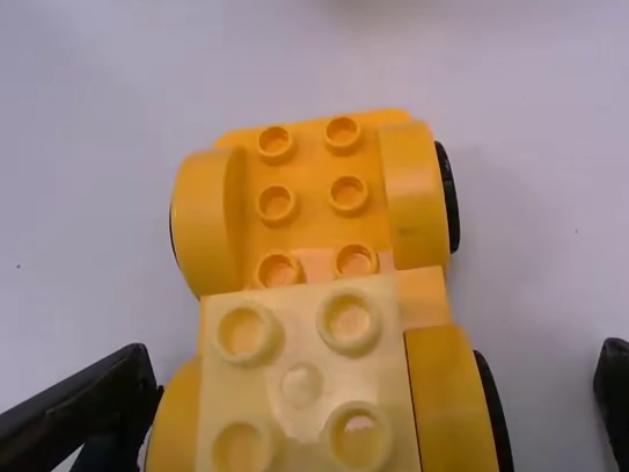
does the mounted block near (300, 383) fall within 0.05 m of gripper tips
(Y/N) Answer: Y.
